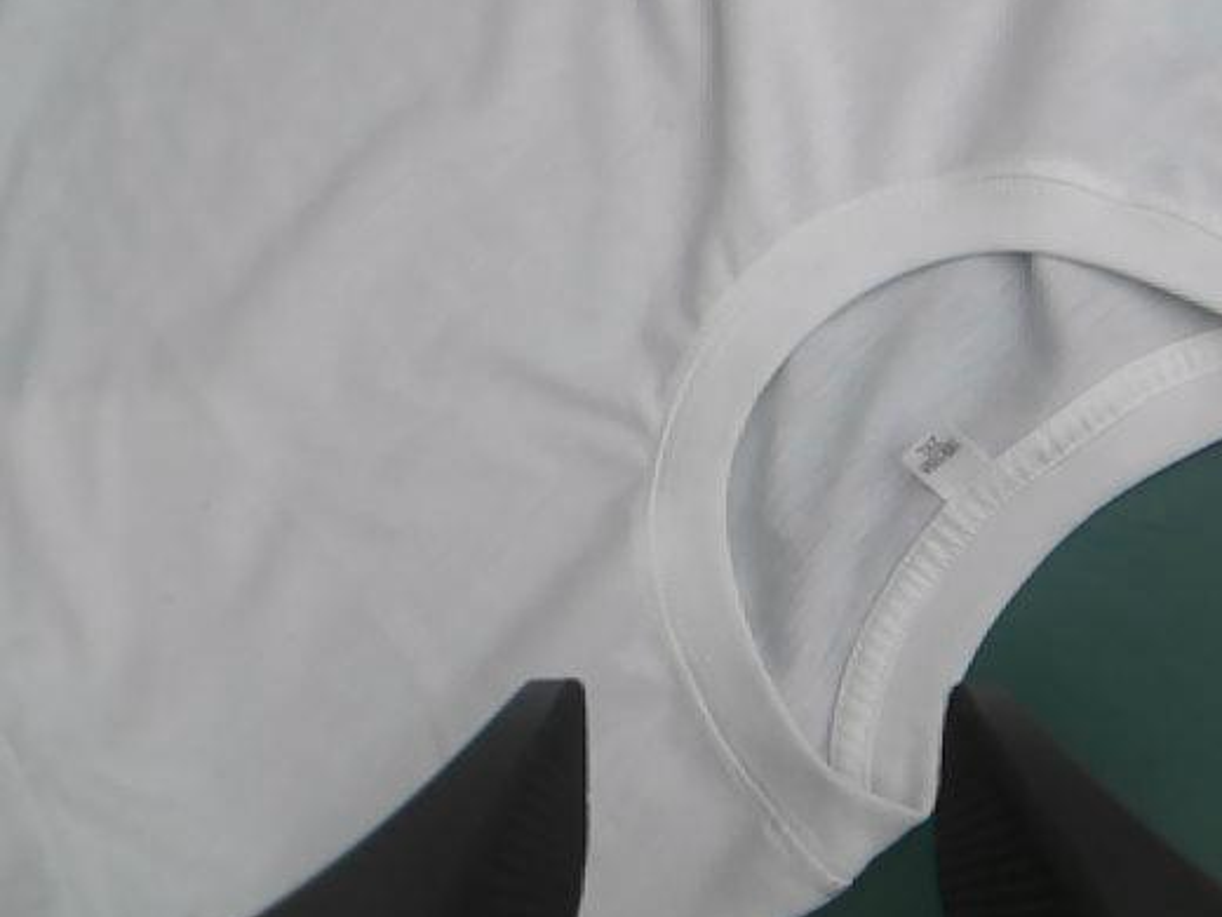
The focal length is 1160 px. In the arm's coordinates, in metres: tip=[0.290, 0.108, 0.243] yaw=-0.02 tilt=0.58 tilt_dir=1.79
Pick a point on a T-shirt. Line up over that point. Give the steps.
T-shirt: pixel (661, 328)
Going straight down, the gripper lands at: (851, 730)
Error right in the picture ≈ -0.049 m
Error up in the picture ≈ 0.100 m
Picture right, in the arm's axes = (cos(yaw), sin(yaw)) = (cos(-0.02), sin(-0.02)) = (1.000, -0.020)
Picture up, in the arm's axes = (-sin(yaw), cos(yaw)) = (0.020, 1.000)
Move = error right * picture right + error up * picture up = -0.049 * (1.000, -0.020) + 0.100 * (0.020, 1.000) = (-0.047, 0.101) m
New position = tip + move = (0.290, 0.108) + (-0.047, 0.101) = (0.243, 0.209) m
Length of the move = sqrt((-0.047)^2 + 0.101^2) = 0.111 m
Lined up before moving (within 0.02 m)? 0.111 >= 0.02, so no
